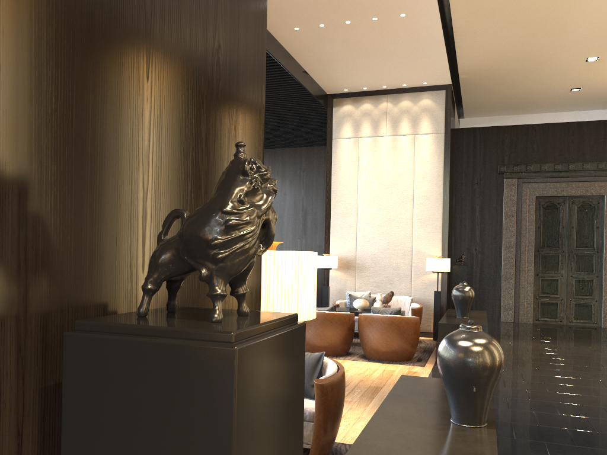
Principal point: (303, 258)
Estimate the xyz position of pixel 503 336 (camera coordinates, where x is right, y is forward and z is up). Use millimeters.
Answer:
(3438, 9017, -1335)

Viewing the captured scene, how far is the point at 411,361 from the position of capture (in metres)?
6.66

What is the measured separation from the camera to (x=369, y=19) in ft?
20.8

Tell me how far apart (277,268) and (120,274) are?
2.29 feet

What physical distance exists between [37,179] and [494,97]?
1049 centimetres

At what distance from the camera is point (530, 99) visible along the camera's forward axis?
32.9ft

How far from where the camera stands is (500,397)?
4980 millimetres

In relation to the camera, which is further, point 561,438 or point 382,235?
point 382,235

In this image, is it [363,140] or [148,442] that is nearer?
[148,442]

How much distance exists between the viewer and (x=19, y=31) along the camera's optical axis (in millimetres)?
644

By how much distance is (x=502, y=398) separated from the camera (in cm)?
494

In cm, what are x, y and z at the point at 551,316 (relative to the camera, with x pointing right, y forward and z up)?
(521, 1101, -122)

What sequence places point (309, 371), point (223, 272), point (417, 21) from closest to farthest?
point (223, 272) < point (309, 371) < point (417, 21)

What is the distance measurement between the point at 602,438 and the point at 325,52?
582 centimetres

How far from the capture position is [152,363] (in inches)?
24.0

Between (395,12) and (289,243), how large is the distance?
23.6 ft

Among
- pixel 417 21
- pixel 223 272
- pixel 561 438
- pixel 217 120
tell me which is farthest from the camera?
pixel 417 21

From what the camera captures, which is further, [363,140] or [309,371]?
[363,140]

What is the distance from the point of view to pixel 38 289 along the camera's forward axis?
2.23ft

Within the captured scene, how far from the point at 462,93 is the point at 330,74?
2921mm

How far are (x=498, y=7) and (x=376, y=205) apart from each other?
3.58 metres

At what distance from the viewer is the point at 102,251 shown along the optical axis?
2.60 ft

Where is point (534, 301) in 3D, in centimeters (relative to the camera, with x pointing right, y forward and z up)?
(489, 1110, -90)
